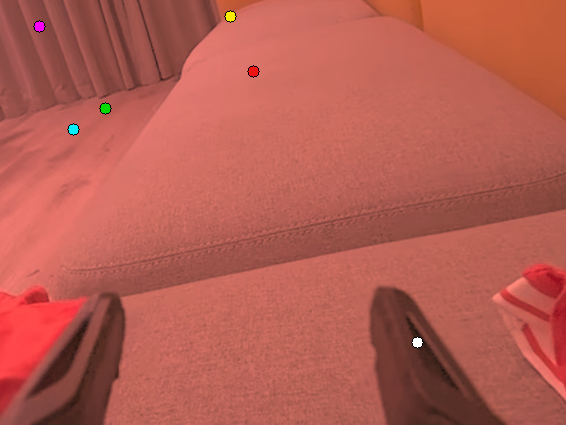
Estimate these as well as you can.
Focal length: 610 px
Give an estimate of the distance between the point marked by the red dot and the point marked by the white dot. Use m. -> 1.03 m
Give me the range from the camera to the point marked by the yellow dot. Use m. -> 2.40 m
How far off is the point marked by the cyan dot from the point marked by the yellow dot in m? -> 1.04 m
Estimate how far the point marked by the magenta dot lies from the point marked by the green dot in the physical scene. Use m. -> 0.76 m
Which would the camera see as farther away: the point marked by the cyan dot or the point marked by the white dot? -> the point marked by the cyan dot
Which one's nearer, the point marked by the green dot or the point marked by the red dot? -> the point marked by the red dot
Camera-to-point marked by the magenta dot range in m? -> 3.53 m
